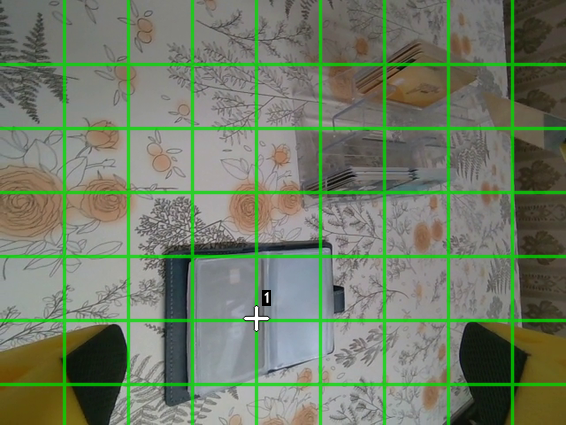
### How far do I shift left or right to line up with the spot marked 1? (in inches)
Left by 1.0 inches

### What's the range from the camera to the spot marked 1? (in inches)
10.4 inches

